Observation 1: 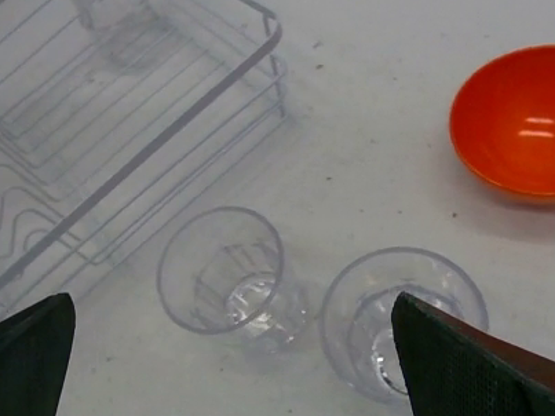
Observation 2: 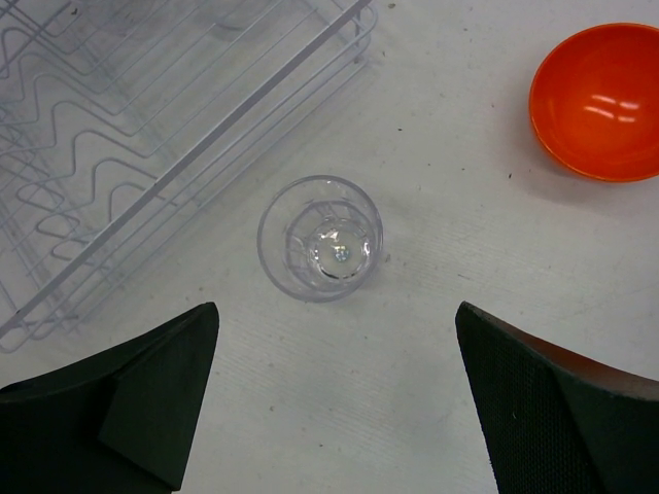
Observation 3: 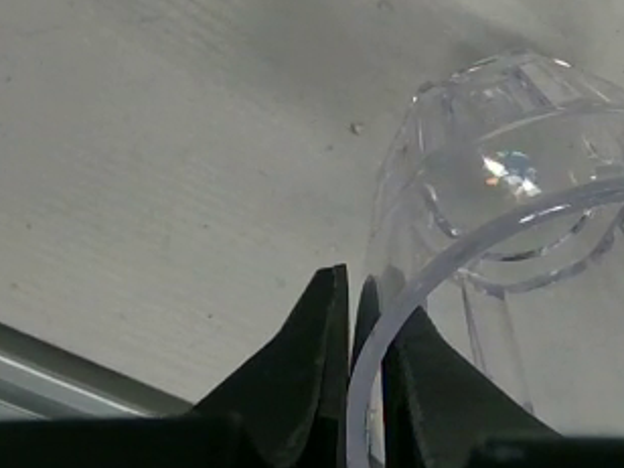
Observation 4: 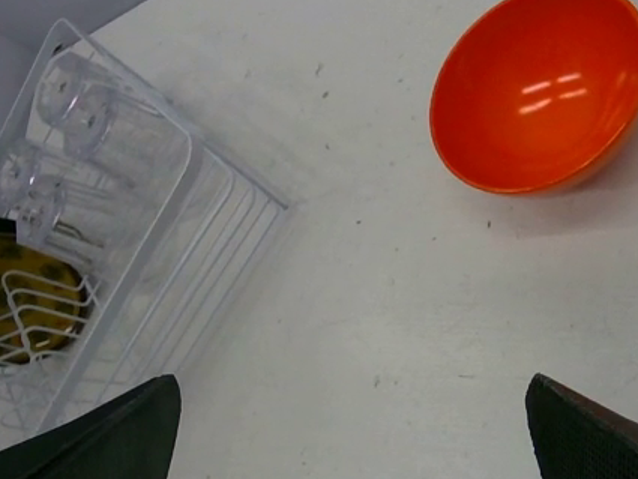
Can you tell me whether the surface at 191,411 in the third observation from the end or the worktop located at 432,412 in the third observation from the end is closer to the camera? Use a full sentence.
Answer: In the depth comparison of the surface at 191,411 in the third observation from the end and the worktop located at 432,412 in the third observation from the end, the closer one is the surface at 191,411 in the third observation from the end.
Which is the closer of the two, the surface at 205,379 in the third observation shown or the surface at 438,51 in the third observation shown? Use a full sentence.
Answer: Looking at the surface at 205,379 in the third observation shown and the surface at 438,51 in the third observation shown, what sits nearer the lens is the surface at 438,51 in the third observation shown.
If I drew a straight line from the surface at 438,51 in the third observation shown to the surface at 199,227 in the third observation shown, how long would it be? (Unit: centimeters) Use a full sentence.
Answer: In the real scene, the surface at 438,51 in the third observation shown and the surface at 199,227 in the third observation shown are separated by 8.5 cm, point to point.
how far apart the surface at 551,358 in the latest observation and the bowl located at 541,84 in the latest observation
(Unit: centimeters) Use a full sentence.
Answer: distance from the surface at 551,358 in the latest observation to the bowl located at 541,84 in the latest observation is roughly 14.7 cm
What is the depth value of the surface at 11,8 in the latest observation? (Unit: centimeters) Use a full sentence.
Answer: Relative to the camera, the surface at 11,8 in the latest observation sits at a depth of 86.2 cm.
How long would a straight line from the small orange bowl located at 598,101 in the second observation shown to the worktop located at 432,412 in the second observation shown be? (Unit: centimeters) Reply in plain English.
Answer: Straight-line distance, the small orange bowl located at 598,101 in the second observation shown to the worktop located at 432,412 in the second observation shown: 26.7 cm.
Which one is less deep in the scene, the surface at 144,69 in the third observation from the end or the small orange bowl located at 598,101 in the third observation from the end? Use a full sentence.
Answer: Of the surface at 144,69 in the third observation from the end and the small orange bowl located at 598,101 in the third observation from the end, nearest the camera position is the small orange bowl located at 598,101 in the third observation from the end.
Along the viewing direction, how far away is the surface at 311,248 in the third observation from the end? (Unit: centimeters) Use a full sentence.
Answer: The surface at 311,248 in the third observation from the end appears at a camera distance of 35.0 cm.
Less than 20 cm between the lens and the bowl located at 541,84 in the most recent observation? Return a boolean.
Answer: False
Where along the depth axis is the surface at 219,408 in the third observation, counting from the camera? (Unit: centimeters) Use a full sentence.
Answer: The estimated depth of the surface at 219,408 in the third observation from the camera is 8.7 cm.
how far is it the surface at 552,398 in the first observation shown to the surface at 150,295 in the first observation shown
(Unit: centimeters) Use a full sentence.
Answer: The distance from the surface at 552,398 in the first observation shown to the surface at 150,295 in the first observation shown is 38.1 cm.
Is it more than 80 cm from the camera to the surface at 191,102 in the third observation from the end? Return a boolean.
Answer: False
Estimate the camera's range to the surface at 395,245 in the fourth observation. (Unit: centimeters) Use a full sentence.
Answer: The camera depth at the surface at 395,245 in the fourth observation is 38.6 cm.
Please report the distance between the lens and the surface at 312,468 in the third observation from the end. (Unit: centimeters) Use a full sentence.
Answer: The estimated depth of the surface at 312,468 in the third observation from the end from the camera is 32.8 cm.
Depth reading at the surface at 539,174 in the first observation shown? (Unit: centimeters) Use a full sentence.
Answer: The camera depth at the surface at 539,174 in the first observation shown is 36.4 cm.
